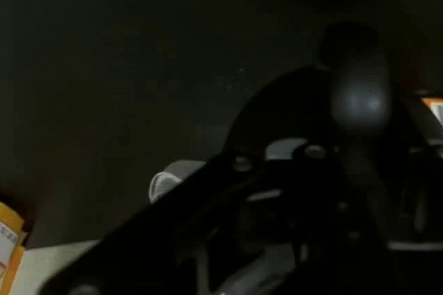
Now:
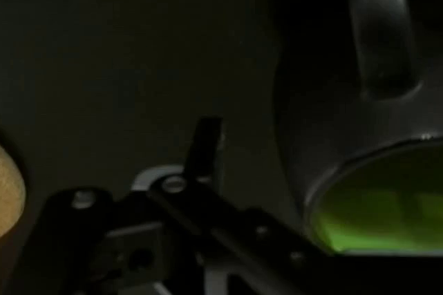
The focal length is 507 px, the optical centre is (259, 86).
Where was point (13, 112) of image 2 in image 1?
out of view
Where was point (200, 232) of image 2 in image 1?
on the gripper
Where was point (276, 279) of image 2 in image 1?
on the gripper
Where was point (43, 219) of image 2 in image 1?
on the gripper
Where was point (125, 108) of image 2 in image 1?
out of view
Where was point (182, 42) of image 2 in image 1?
out of view
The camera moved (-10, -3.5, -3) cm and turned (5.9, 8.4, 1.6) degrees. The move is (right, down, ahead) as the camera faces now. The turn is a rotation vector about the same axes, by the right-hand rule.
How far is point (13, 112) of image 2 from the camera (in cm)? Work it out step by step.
In image 1: out of view, so can't triangulate
Depth by eye: about 29.4 cm
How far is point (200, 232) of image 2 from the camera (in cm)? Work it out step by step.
In image 1: it moves with the camera, so can't triangulate
Depth by eye: about 9.6 cm
